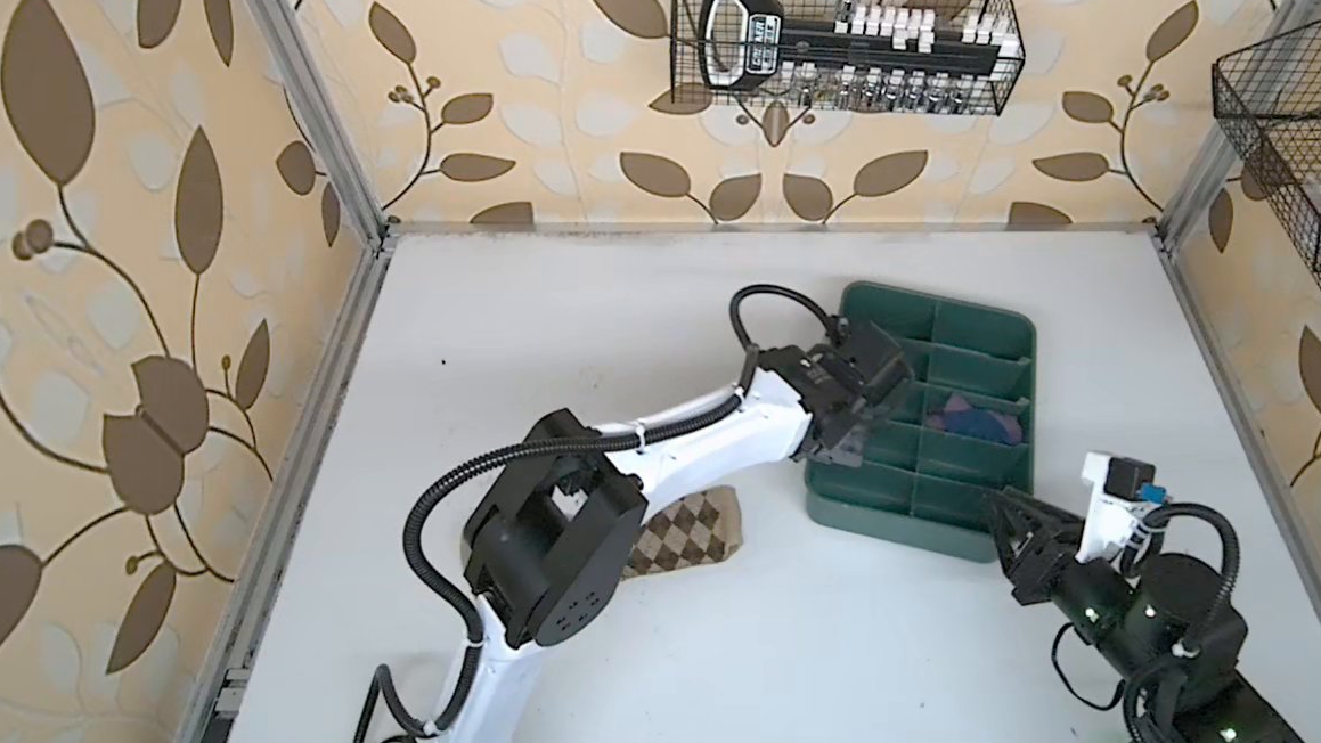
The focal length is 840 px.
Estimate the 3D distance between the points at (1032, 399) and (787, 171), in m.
0.46
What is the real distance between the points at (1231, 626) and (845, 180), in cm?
76.5
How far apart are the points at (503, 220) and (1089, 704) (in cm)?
96.5
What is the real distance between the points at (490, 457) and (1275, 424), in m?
1.02
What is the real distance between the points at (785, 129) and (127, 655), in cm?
92.1
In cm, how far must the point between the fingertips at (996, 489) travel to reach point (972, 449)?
14.1
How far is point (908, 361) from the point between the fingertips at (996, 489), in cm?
15.6
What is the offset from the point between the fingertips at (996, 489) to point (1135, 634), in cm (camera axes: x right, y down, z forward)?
4.7, 7.1, -16.6
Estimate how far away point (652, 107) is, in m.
1.10
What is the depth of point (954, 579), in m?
0.89
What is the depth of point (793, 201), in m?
1.23
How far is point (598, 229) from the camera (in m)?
1.24
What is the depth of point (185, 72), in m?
0.85
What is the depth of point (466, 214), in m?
1.25
